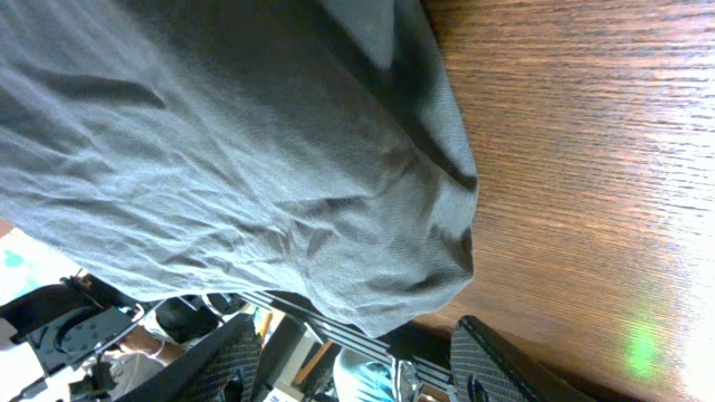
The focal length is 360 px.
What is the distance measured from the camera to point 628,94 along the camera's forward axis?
8.6cm

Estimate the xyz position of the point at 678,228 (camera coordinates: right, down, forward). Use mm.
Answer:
(95, 8, 106)

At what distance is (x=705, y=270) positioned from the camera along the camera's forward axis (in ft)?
0.37

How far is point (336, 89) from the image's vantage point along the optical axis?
83 millimetres

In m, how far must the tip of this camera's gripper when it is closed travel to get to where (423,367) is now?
0.19

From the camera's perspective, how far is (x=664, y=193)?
0.10 m

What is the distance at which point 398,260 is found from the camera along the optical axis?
4.31 inches

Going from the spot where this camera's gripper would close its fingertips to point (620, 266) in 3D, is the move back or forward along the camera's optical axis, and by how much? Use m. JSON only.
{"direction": "forward", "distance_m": 0.032}

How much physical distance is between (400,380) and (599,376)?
0.428 ft

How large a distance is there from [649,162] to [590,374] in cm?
15.1

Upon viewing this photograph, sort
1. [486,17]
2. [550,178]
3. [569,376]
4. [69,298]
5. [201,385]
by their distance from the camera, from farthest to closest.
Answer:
1. [69,298]
2. [569,376]
3. [550,178]
4. [486,17]
5. [201,385]

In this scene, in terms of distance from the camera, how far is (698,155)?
8.9 cm

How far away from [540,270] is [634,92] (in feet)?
0.28

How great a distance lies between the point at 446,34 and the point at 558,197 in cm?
6.4

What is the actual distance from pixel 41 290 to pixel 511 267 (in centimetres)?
46.5

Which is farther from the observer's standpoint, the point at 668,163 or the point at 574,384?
the point at 574,384

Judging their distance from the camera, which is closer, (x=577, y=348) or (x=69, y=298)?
(x=577, y=348)

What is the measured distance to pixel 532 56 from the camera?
0.297ft

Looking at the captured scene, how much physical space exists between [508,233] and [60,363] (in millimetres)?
463

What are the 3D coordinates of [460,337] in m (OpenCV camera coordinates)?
(0.027, 0.035, 0.092)

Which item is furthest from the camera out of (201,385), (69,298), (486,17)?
(69,298)

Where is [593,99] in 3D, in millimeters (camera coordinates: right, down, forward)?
(61, -25, 91)

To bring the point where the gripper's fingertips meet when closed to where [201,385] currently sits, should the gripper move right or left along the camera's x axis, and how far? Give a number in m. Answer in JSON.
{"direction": "left", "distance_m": 0.027}

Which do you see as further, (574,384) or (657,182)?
(574,384)

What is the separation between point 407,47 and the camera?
0.09 metres

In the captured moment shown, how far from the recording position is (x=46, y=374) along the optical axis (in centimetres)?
36.7

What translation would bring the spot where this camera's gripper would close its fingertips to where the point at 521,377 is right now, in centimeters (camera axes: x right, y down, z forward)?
(2.9, -0.4, -3.3)
